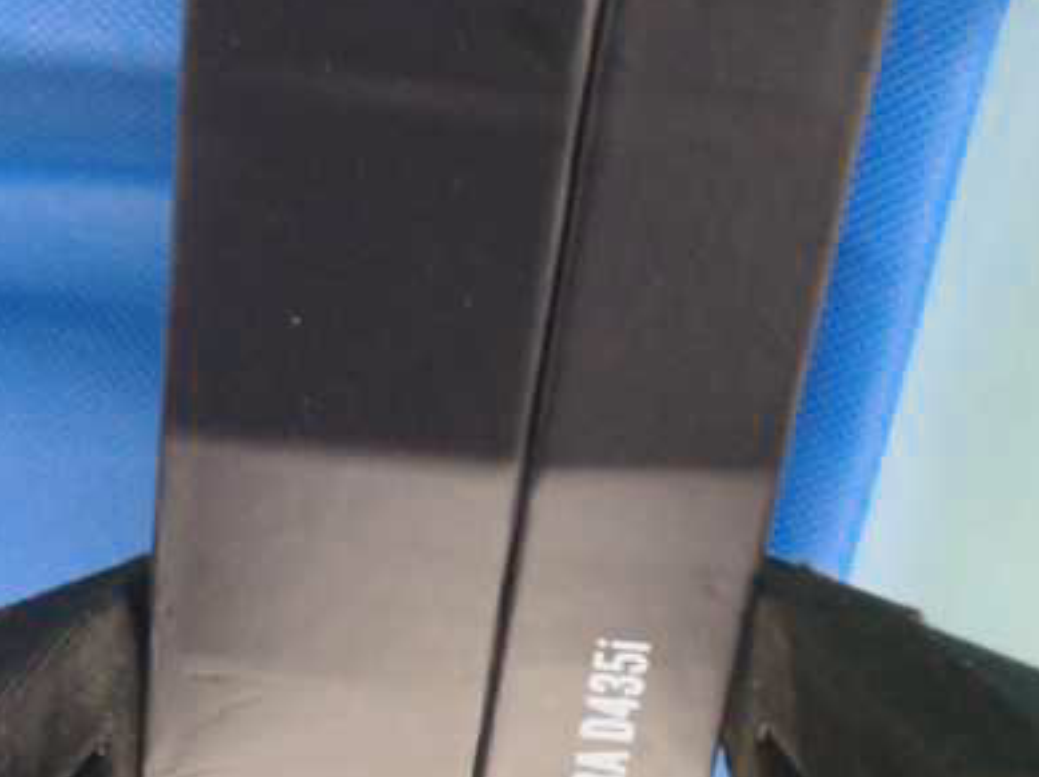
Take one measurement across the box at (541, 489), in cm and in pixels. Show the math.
Physical size ≈ 4.7 cm
Opposite edges: (161, 467), (769, 503)
Size in the image = √((769 − 161)² + (503 − 467)²) = 609 px
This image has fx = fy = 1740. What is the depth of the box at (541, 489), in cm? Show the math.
Depth = focal length × physical size / size in the image = 1740 × 4.7 / 609 = 13.4 cm
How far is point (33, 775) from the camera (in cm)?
12.3
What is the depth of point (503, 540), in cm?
13.7
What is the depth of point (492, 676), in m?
0.14
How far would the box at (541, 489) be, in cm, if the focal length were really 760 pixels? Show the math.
Depth = focal length × physical size / size in the image = 760 × 4.7 / 609 = 5.9 cm
